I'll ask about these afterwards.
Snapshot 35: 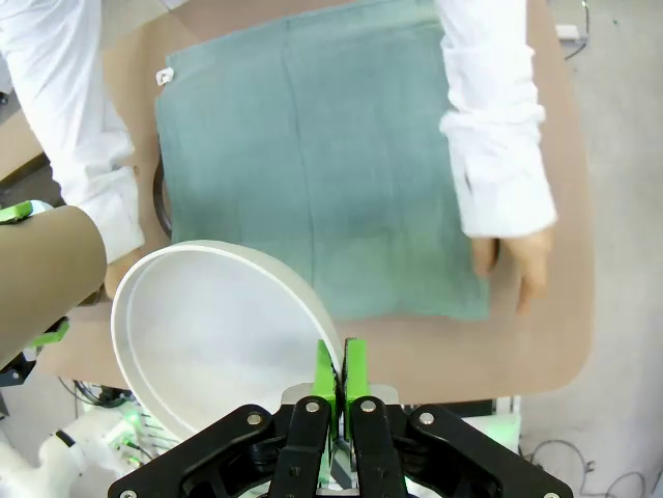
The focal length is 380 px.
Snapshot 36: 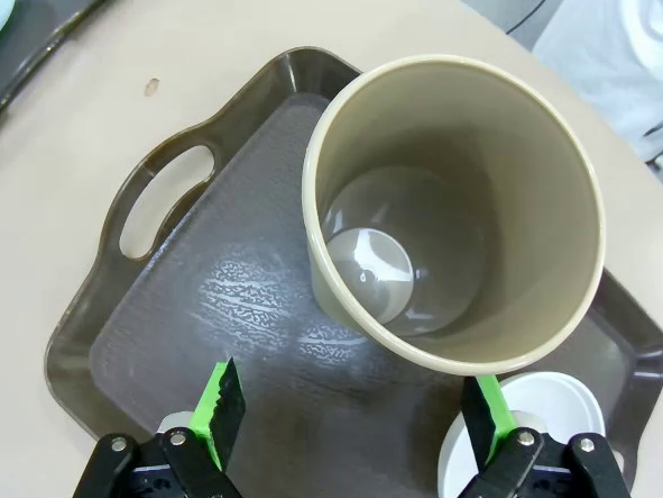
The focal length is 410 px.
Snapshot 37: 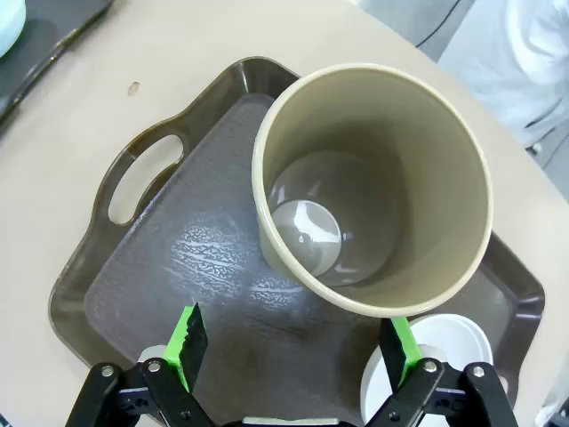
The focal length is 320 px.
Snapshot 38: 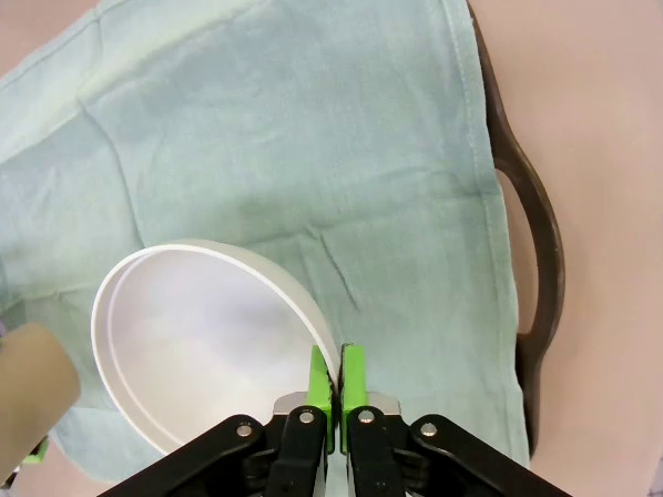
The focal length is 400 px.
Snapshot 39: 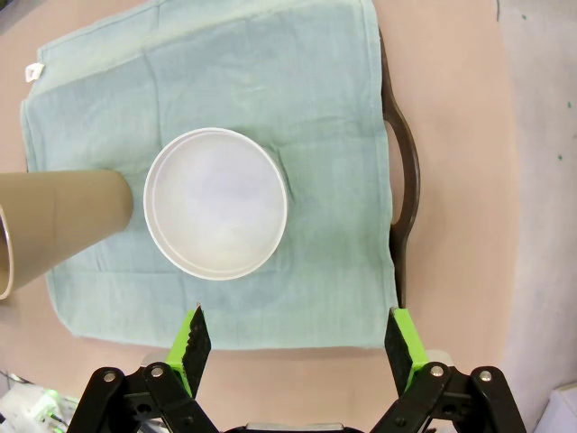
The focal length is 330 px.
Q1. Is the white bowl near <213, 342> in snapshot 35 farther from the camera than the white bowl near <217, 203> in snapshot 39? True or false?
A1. false

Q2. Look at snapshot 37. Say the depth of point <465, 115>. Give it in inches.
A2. 11.9 in

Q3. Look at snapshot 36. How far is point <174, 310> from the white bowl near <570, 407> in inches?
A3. 10.1 in

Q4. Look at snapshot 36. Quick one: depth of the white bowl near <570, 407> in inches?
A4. 8.4 in

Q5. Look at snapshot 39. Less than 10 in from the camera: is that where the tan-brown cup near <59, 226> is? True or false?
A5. true

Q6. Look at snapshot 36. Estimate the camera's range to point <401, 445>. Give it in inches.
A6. 9.3 in

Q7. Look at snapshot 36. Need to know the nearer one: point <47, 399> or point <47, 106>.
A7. point <47, 399>

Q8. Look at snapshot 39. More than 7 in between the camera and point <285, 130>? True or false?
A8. true

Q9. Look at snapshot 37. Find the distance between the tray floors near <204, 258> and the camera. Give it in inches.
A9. 9.5 in

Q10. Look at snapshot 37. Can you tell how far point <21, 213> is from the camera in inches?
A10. 9.0 in

